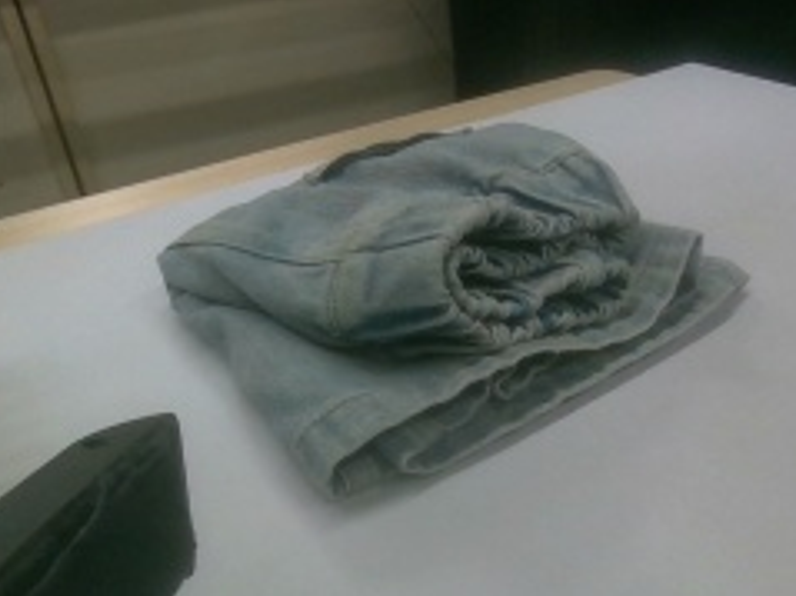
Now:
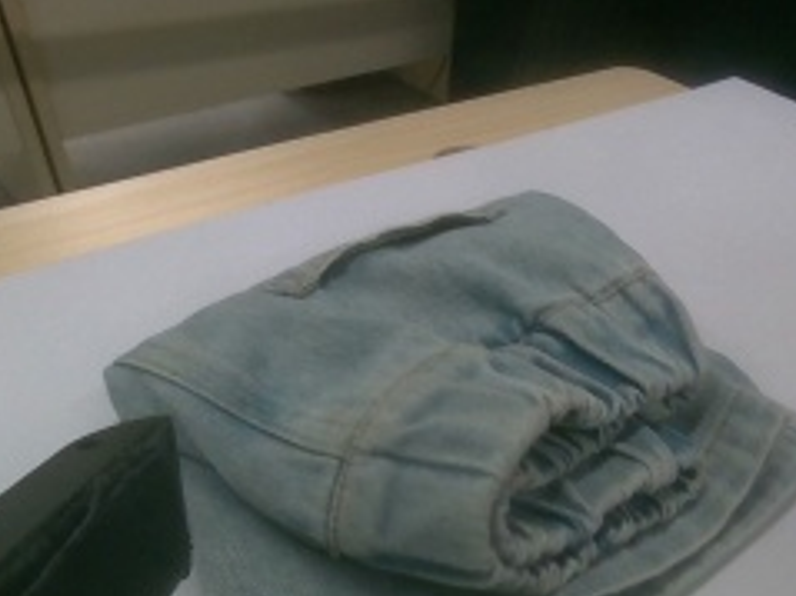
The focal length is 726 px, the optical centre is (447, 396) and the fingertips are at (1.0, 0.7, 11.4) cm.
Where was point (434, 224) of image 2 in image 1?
[412, 138]
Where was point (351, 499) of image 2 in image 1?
[344, 282]
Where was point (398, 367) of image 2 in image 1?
[380, 207]
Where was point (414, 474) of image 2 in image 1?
[389, 253]
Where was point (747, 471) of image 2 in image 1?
[669, 281]
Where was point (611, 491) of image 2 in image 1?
[549, 281]
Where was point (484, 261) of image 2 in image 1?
[450, 154]
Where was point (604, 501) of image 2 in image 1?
[544, 287]
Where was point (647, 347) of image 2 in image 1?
[583, 198]
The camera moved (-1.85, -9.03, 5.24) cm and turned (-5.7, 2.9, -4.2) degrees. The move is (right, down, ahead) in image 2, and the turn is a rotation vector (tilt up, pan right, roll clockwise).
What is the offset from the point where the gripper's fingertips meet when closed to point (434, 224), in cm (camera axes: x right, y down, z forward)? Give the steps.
In image 1: (412, 138)
Lens distortion: small
Corrected for the turn = (412, 138) rotated by (5.7, -2.9, 4.2) degrees = (395, 49)
Parallax in y = 49 - 224 = -175 px
Pixels from centre = 49 - 396 = -347 px
Depth = (focal length × move down - pixels from centre × move ahead) / parallax = (726 × (-9.03) - (-347) × 5.24) / (-175) = (-6555.78 - (-1818.28)) / (-175) = -4737.5 / (-175) = 27.1 cm
Right of the camera = (x - centre x) × depth / focal length = (434 - 447) × 27.1 / 726 = -0.5 cm
Down from the camera = (y - centre y) × depth / focal length = (224 - 396) × 27.1 / 726 = -6.4 cm
Offset = (right, down, depth) - fingertips = (-0.5, -6.4, 27.1) - (1.0, 0.7, 11.4) = (-1.5, -7.1, 15.7) cm
Would the fingertips close on that exact spot? no
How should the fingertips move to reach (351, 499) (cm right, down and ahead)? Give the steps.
In image 1: (344, 282)
Lens distortion: small
Corrected for the turn = (344, 282) rotated by (5.7, -2.9, 4.2) degrees = (315, 196)
Parallax in y = 196 - 499 = -303 px
Pixels from centre = 196 - 396 = -200 px
Depth = (focal length × move down - pixels from centre × move ahead) / parallax = (726 × (-9.03) - (-200) × 5.24) / (-303) = (-6555.78 - (-1048)) / (-303) = -5507.78 / (-303) = 18.2 cm
Right of the camera = (x - centre x) × depth / focal length = (351 - 447) × 18.2 / 726 = -2.4 cm
Down from the camera = (y - centre y) × depth / focal length = (499 - 396) × 18.2 / 726 = 2.6 cm
Offset = (right, down, depth) - fingertips = (-2.4, 2.6, 18.2) - (1.0, 0.7, 11.4) = (-3.4, 1.9, 6.8) cm
Would the fingertips close on that exact spot? no
